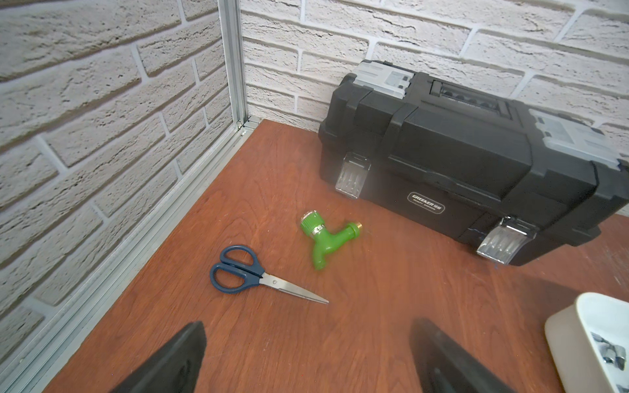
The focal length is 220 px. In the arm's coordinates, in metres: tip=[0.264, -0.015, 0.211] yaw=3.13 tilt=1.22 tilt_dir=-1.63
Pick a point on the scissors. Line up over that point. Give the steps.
Scissors: at (248, 272)
Going straight down, the gripper lands at: (285, 385)
Gap right in the picture ≈ -0.060 m
Gap up in the picture ≈ 0.116 m
Picture right, in the arm's axes = (cos(yaw), sin(yaw)) = (cos(3.13), sin(3.13)) = (-1.000, 0.012)
Picture up, in the arm's axes = (-sin(yaw), cos(yaw)) = (-0.012, -1.000)
Move = gap right × picture right + gap up × picture up = -0.060 × (-1.000, 0.012) + 0.116 × (-0.012, -1.000) = (0.059, -0.117) m
Target = tip + move = (0.264, -0.015) + (0.059, -0.117) = (0.323, -0.132) m
Length of the move = √(0.059² + (-0.117)²) = 0.131 m
Already lined up (within 0.02 m)? 0.131 ≥ 0.02, so no
